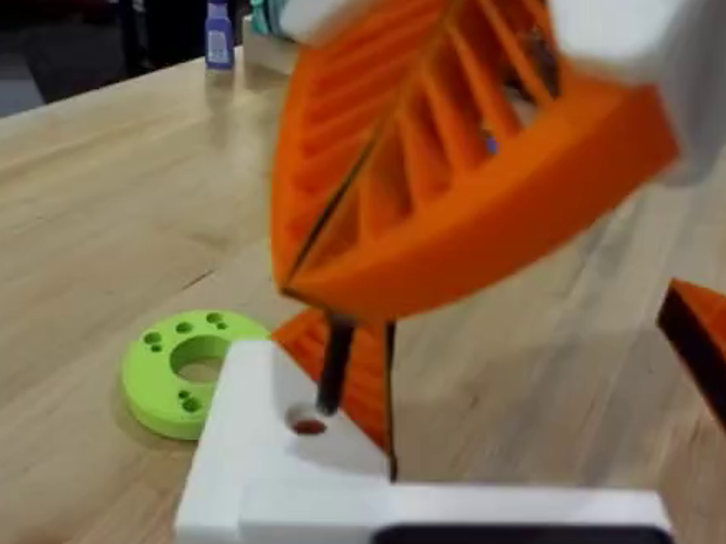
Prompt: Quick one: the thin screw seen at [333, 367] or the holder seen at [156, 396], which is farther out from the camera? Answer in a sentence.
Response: In terms of distance to the camera, between the holder seen at [156, 396] and the thin screw seen at [333, 367] the larger belongs to the holder.

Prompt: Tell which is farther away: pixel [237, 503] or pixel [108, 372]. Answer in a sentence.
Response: Of the two, pixel [237, 503] and pixel [108, 372], the farther is pixel [108, 372].

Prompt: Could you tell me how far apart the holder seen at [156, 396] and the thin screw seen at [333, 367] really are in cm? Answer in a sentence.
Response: In the real scene, the holder seen at [156, 396] and the thin screw seen at [333, 367] are separated by 22.0 centimetres, point to point.

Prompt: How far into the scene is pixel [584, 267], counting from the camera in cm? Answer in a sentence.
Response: In camera coordinates, pixel [584, 267] has a depth of 50.5 centimetres.

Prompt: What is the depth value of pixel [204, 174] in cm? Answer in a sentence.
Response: As far as I can tell, pixel [204, 174] is 55.9 centimetres from the camera.

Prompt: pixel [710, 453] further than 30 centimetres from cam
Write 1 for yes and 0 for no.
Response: 1

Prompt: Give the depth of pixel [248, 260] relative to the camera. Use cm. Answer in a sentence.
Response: Pixel [248, 260] is at a depth of 46.6 centimetres.

